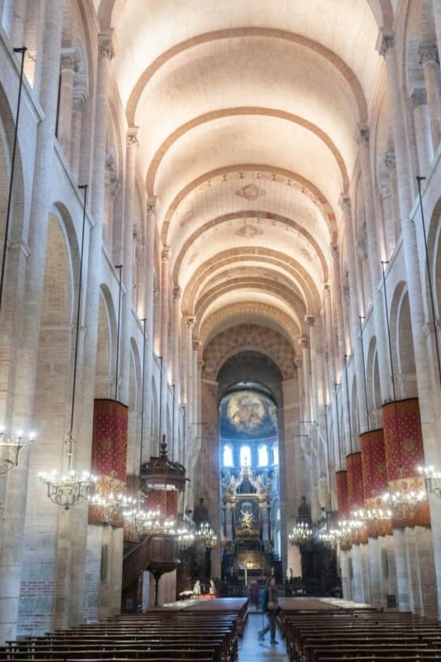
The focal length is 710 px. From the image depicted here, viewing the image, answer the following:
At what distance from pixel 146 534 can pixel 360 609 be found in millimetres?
7829

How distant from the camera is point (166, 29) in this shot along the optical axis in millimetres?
23364

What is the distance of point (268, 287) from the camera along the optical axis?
4709 cm

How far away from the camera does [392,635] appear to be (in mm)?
10503

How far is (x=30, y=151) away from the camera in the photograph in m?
12.9

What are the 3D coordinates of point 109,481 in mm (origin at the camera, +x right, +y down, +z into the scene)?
(-2707, 3669, 17252)

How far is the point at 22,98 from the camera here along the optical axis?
40.6 feet

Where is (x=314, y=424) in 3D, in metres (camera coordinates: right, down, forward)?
(5.51, 5.49, 41.44)

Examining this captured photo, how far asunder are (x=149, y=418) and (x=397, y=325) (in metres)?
10.2

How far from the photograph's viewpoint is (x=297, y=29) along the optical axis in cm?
2453

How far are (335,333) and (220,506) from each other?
24.1 meters

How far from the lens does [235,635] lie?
15.5 meters

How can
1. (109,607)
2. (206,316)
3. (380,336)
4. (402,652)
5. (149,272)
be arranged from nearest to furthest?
(402,652) < (109,607) < (380,336) < (149,272) < (206,316)

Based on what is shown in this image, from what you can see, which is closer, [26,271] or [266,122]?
[26,271]

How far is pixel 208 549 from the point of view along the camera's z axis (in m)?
46.5

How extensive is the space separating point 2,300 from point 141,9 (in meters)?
14.0

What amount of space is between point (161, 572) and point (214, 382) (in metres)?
26.9

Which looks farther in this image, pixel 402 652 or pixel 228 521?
pixel 228 521

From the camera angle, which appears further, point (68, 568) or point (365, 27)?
point (365, 27)

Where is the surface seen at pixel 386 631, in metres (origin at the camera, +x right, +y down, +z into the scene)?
(2.61, 4.73, 11.13)

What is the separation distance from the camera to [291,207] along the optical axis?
3676 centimetres

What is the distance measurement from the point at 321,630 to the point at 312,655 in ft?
9.66

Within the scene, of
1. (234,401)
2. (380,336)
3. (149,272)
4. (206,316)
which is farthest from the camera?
(234,401)
